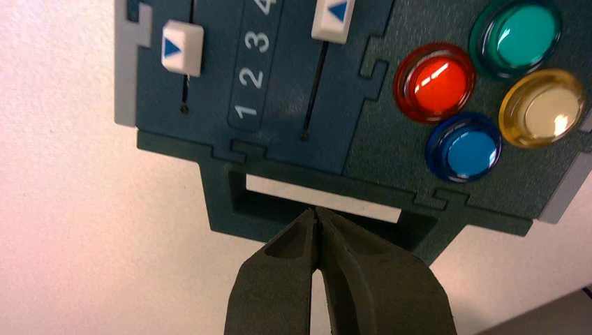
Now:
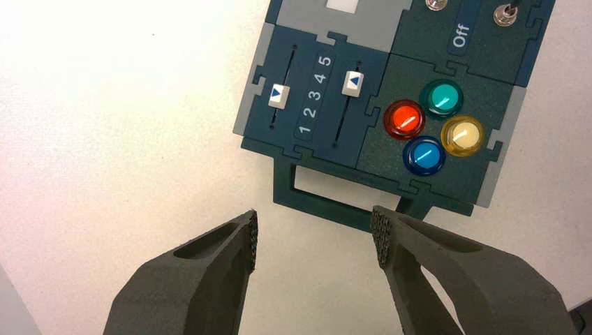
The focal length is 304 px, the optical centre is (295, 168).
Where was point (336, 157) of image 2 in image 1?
[307, 157]
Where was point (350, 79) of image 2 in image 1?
[329, 9]
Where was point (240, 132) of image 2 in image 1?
[129, 121]
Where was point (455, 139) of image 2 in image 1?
[527, 118]
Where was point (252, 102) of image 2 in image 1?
[136, 63]
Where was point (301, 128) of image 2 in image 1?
[239, 109]
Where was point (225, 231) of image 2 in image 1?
on the gripper
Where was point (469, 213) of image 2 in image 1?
[523, 233]
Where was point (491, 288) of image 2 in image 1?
on the gripper
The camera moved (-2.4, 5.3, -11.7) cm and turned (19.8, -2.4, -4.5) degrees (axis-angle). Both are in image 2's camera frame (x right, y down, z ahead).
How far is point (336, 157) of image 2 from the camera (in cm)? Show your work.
Same point in image 1: (307, 157)
Lens distortion: small
Without the rotation = (307, 157) rotated by (-19.8, 2.4, 4.5) degrees = (317, 267)
Disparity in y = 267 - 157 = 110 px
Pixels from centre = 267 - 168 = 99 px
Depth = (focal length * move down - pixels from centre * move ahead) / disparity = (304 * 5.3 - 99 * (-11.7)) / 110 = (1611.2 - (-1158.3)) / 110 = 2769.5 / 110 = 25.2 cm
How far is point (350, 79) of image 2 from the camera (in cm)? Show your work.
Same point in image 1: (329, 9)
Lens distortion: small
Without the rotation = (329, 9) rotated by (-19.8, 2.4, 4.5) degrees = (345, 129)
Disparity in y = 129 - 79 = 50 px
Pixels from centre = 129 - 168 = -39 px
Depth = (focal length * move down - pixels from centre * move ahead) / disparity = (304 * 5.3 - (-39) * (-11.7)) / 50 = (1611.2 - 456.3) / 50 = 1154.9 / 50 = 23.1 cm
